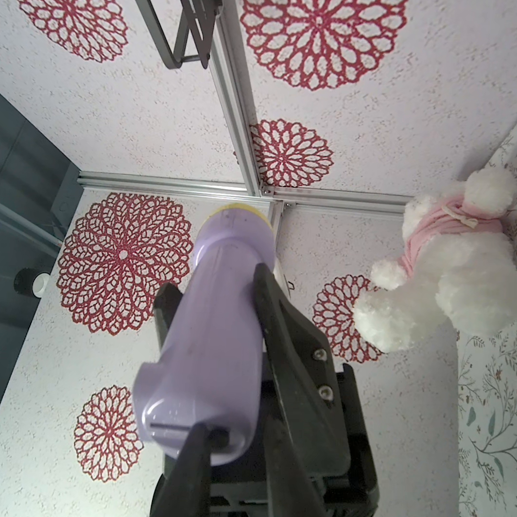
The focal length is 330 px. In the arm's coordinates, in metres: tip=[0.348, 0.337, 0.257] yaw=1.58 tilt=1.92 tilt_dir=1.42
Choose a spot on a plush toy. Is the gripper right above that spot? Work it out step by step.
Plush toy: at (454, 276)
Where the gripper would land: right of the picture
Gap right in the picture ≈ 0.302 m, after correcting for the viewing angle (in raw pixels, the point is left of the landing spot)
Gap up in the picture ≈ 0.043 m
Picture right, in the arm's axes = (cos(yaw), sin(yaw)) = (cos(1.58), sin(1.58)) = (-0.009, 1.000)
Picture up, in the arm's axes = (-sin(yaw), cos(yaw)) = (-1.000, -0.009)
Move = gap right × picture right + gap up × picture up = 0.302 × (-0.009, 1.000) + 0.043 × (-1.000, -0.009) = (-0.046, 0.302) m
Goal = tip + move = (0.348, 0.337) + (-0.046, 0.302) = (0.302, 0.639) m
Length of the move = √((-0.046)² + 0.302²) = 0.305 m
Lined up (within 0.02 m)? 0.305 ≥ 0.02, so no
